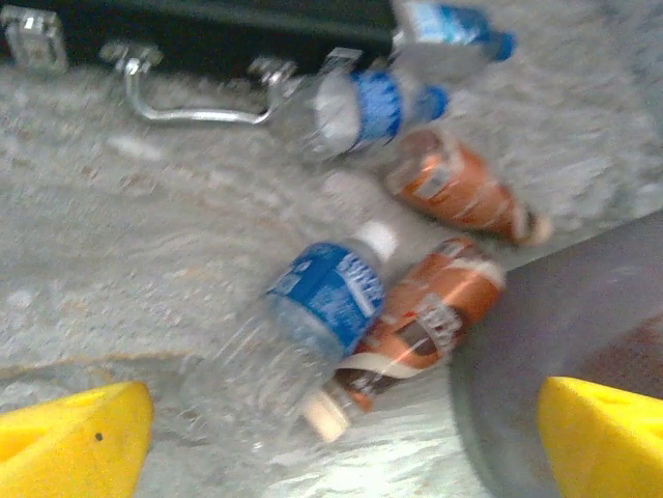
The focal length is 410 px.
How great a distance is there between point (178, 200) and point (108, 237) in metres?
0.049

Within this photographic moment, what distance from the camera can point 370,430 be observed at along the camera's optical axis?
281 mm

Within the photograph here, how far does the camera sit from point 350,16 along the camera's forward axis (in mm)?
297

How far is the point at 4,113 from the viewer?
0.802 feet

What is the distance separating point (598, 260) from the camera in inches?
9.84

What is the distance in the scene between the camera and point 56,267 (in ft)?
0.763

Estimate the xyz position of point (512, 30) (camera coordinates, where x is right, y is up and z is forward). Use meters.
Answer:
(0.217, 0.271, 0.498)

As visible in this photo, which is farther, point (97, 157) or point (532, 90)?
point (532, 90)

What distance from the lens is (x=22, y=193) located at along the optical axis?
0.236 meters

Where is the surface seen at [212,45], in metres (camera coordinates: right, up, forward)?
(-0.083, 0.137, 0.270)

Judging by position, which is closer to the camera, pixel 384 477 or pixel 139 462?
pixel 139 462

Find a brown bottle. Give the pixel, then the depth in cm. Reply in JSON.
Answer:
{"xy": [440, 306], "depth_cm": 26.1}

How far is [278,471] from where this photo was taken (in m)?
0.249

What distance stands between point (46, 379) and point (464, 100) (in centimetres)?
42.1

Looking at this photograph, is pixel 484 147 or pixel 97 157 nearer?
pixel 97 157

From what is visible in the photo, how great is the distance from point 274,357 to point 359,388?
0.195 ft

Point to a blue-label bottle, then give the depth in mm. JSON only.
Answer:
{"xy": [321, 301], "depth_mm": 226}

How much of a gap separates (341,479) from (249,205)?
0.639 ft

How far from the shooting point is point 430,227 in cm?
35.4
